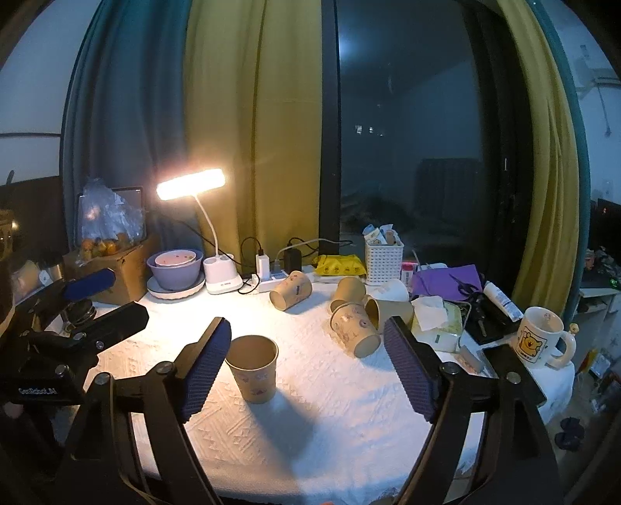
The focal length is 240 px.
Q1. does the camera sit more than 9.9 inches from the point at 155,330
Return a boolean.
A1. True

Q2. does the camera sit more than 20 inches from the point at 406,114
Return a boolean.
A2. True

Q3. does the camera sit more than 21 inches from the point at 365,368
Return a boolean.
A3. False

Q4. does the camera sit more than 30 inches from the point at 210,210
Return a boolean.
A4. False

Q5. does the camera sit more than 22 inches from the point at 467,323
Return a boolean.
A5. False

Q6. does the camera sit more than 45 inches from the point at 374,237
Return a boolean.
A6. False

